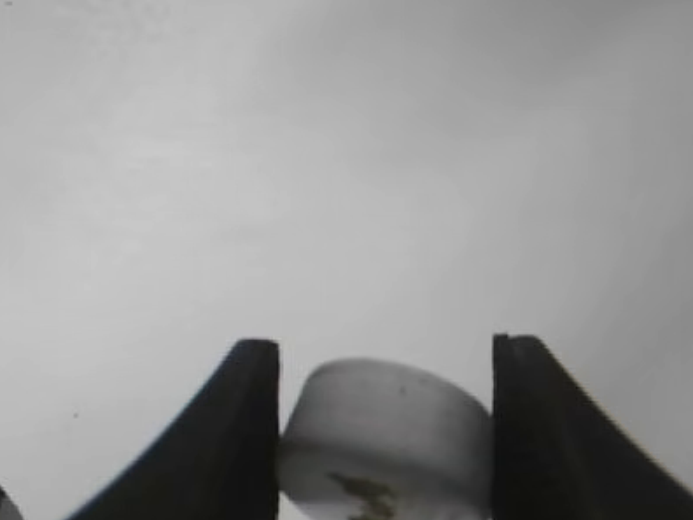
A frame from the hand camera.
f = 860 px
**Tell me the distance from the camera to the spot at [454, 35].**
23.2 cm.

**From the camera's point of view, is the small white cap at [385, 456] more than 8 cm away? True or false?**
True.

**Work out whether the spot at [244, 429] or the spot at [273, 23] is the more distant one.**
The spot at [273, 23].

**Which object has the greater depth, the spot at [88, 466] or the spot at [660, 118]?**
The spot at [88, 466].

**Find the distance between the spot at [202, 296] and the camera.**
27.0 cm.

